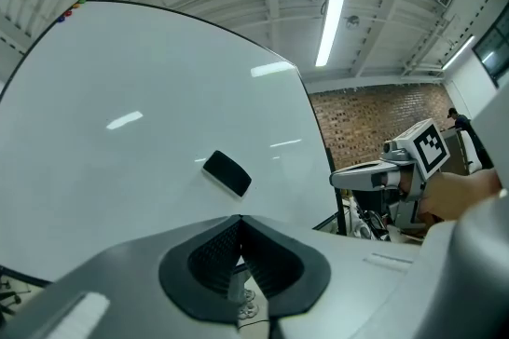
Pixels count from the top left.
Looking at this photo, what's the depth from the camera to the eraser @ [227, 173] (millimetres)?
about 328 millimetres
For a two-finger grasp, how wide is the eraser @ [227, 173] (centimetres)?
about 7 centimetres
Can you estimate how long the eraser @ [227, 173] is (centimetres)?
about 12 centimetres
